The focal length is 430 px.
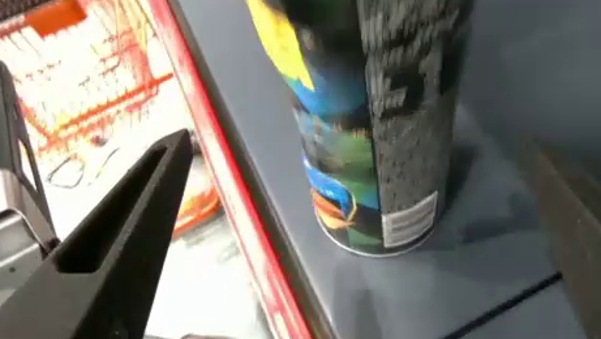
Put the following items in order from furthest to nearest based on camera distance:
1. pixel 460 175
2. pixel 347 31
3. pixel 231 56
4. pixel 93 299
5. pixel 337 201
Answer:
pixel 231 56
pixel 460 175
pixel 337 201
pixel 347 31
pixel 93 299

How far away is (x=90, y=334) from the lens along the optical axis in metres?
0.07

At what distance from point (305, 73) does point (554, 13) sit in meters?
0.23

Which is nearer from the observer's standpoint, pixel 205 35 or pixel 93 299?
pixel 93 299

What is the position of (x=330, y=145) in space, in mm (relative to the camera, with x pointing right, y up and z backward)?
(10, 8, -137)

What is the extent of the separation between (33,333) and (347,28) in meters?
0.08

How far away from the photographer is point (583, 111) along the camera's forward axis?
0.727ft

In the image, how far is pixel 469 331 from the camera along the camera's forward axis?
17.7 cm

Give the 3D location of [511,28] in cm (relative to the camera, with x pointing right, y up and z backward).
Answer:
(13.6, 9.1, -26.3)

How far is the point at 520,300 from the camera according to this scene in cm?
18.0

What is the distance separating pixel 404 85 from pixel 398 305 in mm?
114

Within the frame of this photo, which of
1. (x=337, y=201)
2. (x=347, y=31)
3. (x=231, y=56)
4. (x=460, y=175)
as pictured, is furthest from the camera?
(x=231, y=56)

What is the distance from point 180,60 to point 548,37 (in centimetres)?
24.7

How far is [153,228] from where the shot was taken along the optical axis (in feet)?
0.32

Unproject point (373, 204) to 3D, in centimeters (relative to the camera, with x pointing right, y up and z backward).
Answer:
(2.8, -1.3, -16.1)

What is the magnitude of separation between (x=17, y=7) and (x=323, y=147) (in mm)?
681

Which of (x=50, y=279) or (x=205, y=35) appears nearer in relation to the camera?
(x=50, y=279)

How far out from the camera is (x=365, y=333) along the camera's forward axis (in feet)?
0.61

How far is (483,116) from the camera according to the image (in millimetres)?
233

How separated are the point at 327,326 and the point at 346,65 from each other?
0.13m

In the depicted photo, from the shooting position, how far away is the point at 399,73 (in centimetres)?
10.8

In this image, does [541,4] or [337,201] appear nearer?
[337,201]

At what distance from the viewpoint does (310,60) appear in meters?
0.11
